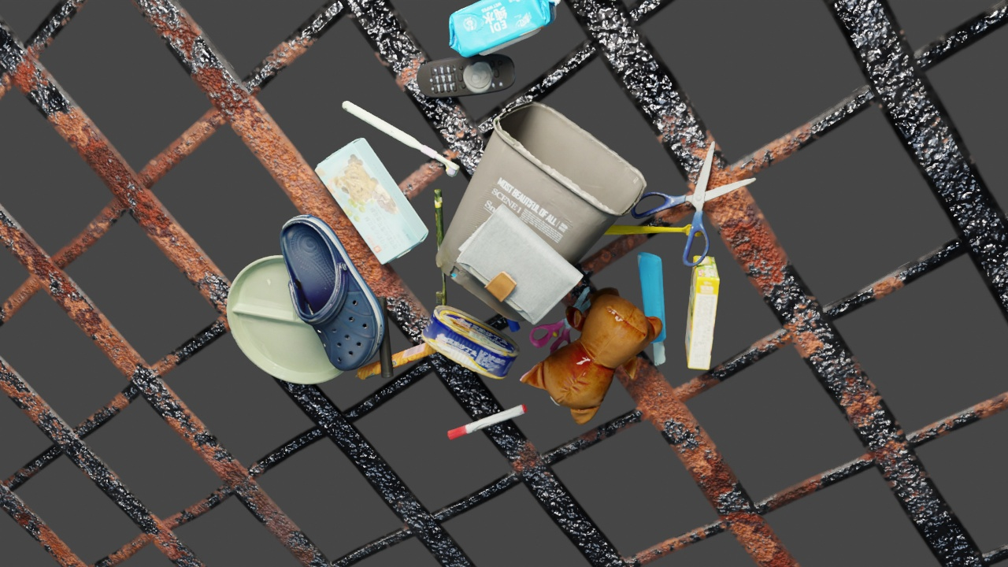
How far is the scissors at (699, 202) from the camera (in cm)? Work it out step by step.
Edges: (755, 179), (682, 260)
Actual size across the line of sight ≈ 14.9 cm
Size in the image = √((755 - 682)² + (260 - 179)²) = 109 px
Focal length ≈ 720 px
Distance from the camera = focal length · actual size / size in the image = 720 · 14.9 / 109 = 98.4 cm
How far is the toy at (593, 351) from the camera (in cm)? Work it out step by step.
Edges: (628, 300), (558, 404)
Actual size across the line of sight ≈ 18.5 cm
Size in the image = √((628 - 558)² + (404 - 300)²) = 125 px
Distance from the camera = focal length · actual size / size in the image = 720 · 18.5 / 125 = 106.6 cm
